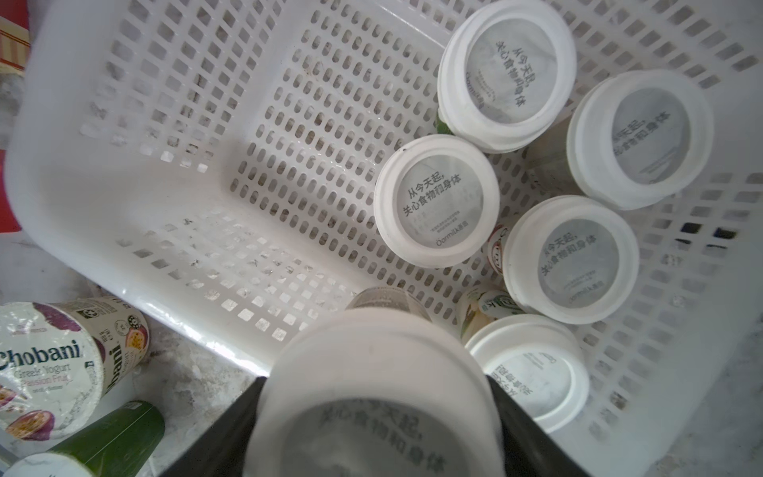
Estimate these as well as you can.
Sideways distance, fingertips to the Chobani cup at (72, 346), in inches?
Left by 8.3 inches.
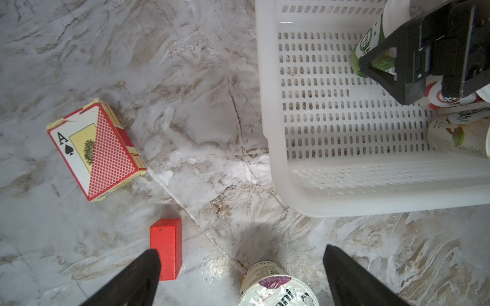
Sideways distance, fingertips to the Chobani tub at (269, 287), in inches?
Right by 1.1 inches.
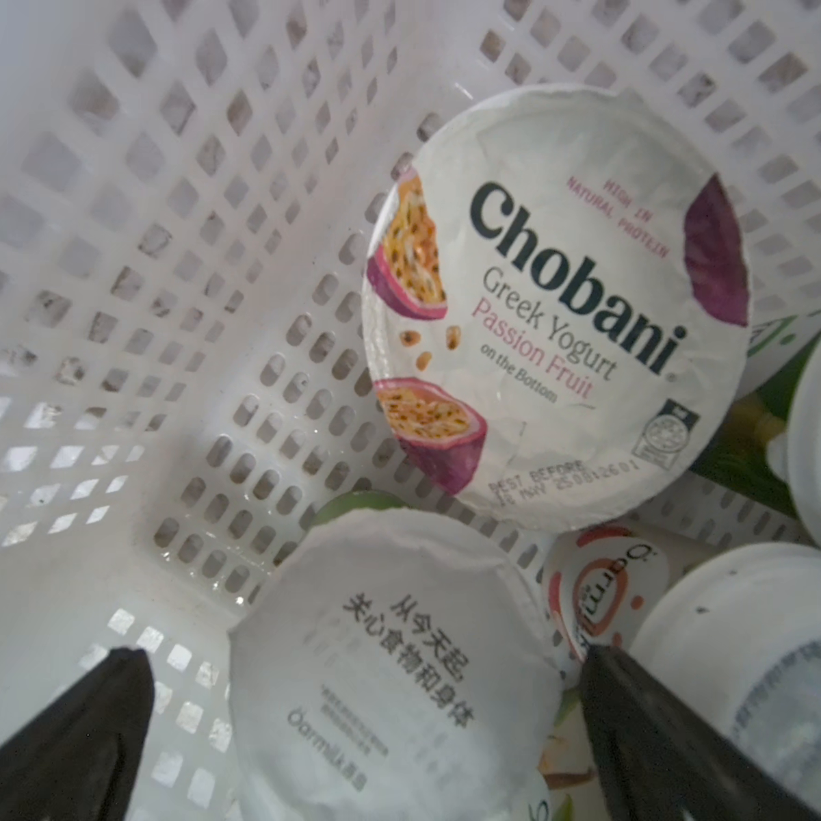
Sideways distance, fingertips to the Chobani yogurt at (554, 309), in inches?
Right by 1.8 inches.
